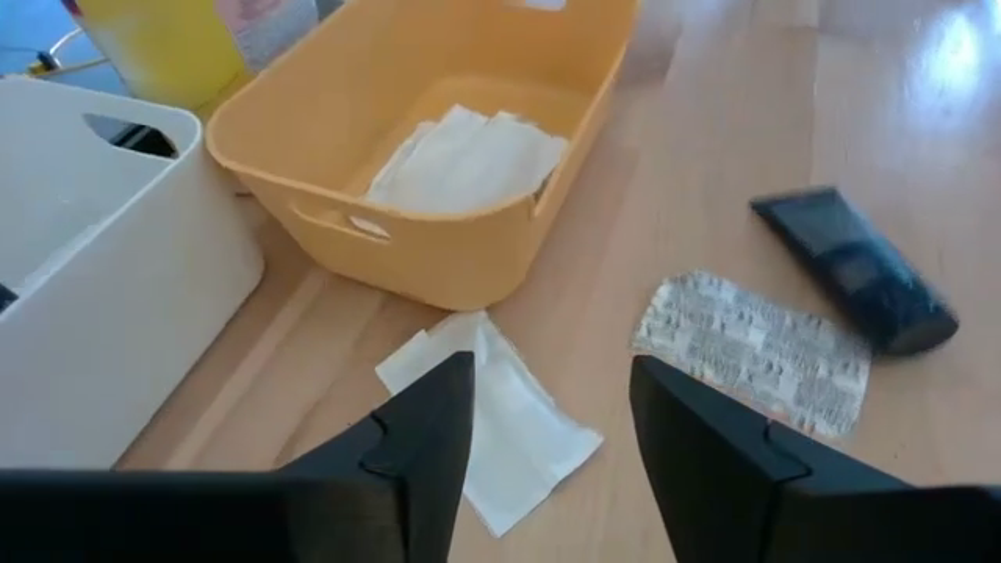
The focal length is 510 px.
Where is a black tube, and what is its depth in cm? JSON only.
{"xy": [854, 290], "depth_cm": 21.7}
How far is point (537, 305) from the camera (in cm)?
24.1
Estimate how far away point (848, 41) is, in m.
0.357
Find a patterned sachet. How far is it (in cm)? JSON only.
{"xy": [753, 351], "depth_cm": 21.8}
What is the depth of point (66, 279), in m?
0.164
